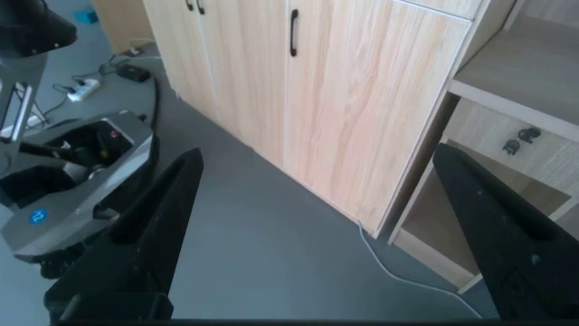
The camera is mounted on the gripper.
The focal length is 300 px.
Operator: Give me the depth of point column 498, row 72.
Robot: 598 mm
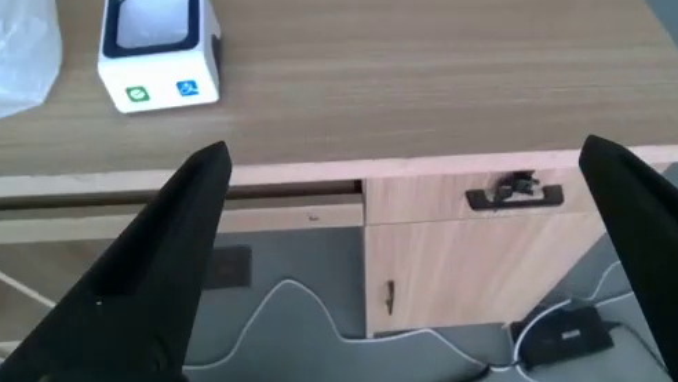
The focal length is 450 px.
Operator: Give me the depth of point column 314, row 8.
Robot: 533 mm
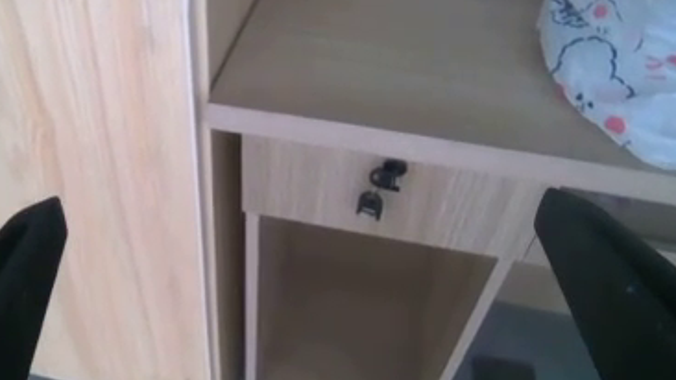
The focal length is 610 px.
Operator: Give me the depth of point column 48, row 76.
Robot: 506 mm
